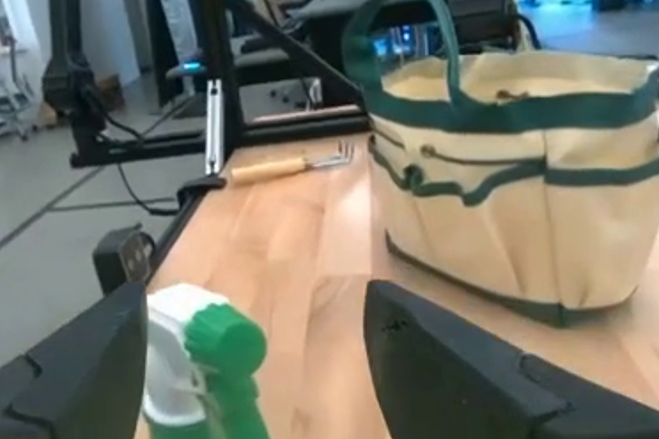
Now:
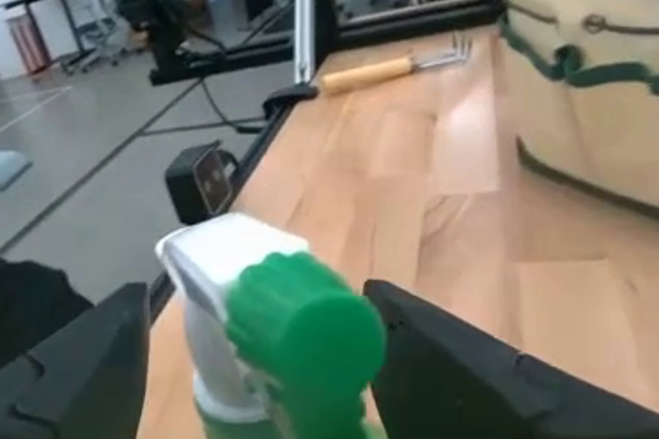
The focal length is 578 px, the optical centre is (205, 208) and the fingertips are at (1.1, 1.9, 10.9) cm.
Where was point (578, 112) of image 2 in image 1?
[421, 215]
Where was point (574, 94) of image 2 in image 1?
[417, 202]
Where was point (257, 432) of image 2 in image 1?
[195, 431]
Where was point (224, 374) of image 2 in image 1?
[178, 387]
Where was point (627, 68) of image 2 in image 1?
[449, 185]
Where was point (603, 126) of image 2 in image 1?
[438, 226]
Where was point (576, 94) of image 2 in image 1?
[418, 202]
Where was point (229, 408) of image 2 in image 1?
[178, 413]
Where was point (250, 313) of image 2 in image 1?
[199, 334]
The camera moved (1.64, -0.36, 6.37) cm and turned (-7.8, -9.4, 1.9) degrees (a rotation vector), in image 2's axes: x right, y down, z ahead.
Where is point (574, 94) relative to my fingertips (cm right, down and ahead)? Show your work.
In image 1: (417, 202)
Lens distortion: small
Without the rotation = (417, 202) rotated by (7.8, 9.4, -1.9) degrees = (534, 109)
Shift in x = 534 - 574 = -40 px
Pixels from centre = 534 - 205 = 329 px
Depth = (focal length × move right - pixels from centre × move ahead) / shift = (578 × 1.64 - 329 × 6.37) / (-40) = (947.92 - 2095.73) / (-40) = -1147.81 / (-40) = 28.7 cm
Right of the camera ≈ 18.5 cm
Down from the camera ≈ -5.7 cm
Offset = (right, down, depth) - fingertips = (18.5, -5.7, 28.7) - (1.1, 1.9, 10.9) = (17.4, -7.6, 17.8) cm
Would the fingertips close on that exact spot? no
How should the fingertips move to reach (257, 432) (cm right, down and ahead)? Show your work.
In image 1: (195, 431)
Lens distortion: small
Without the rotation = (195, 431) rotated by (7.8, 9.4, -1.9) degrees = (295, 345)
Shift in y = 345 - 432 = -87 px
Pixels from centre = 345 - 208 = 137 px
Depth = (focal length × move down - pixels from centre × move ahead) / shift = (578 × (-0.36) - 137 × 6.37) / (-87) = (-208.08 - 872.69) / (-87) = -1080.77 / (-87) = 12.4 cm
Right of the camera = (x - centre x) × depth / focal length = (257 - 205) × 12.4 / 578 = 1.1 cm
Down from the camera = (y - centre y) × depth / focal length = (432 - 208) × 12.4 / 578 = 4.8 cm
Offset = (right, down, depth) - fingertips = (1.1, 4.8, 12.4) - (1.1, 1.9, 10.9) = (0.0, 2.9, 1.5) cm
Would the fingertips close on that exact spot? no
